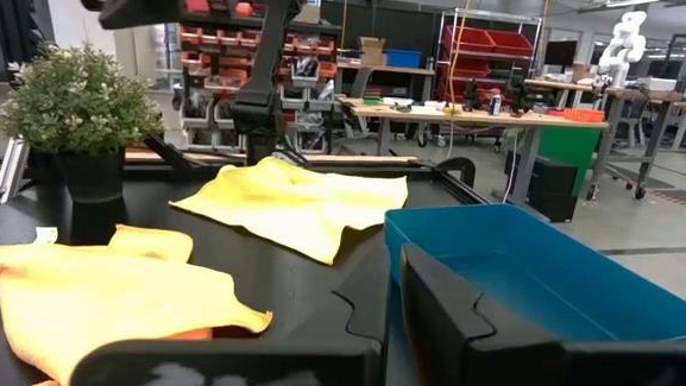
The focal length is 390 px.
Prompt: Who's closer to the camera, the spot at pixel (60, 159) or the spot at pixel (640, 213)?
Response: the spot at pixel (60, 159)

Prompt: Between the spot at pixel (402, 0) and the spot at pixel (490, 101), what's closest to the camera?
Response: the spot at pixel (490, 101)

Prompt: Depth estimate for the spot at pixel (287, 92), please.
Response: 7.6ft

Prompt: Please report the distance between the lens and the spot at pixel (680, 133).
Response: 17.3ft

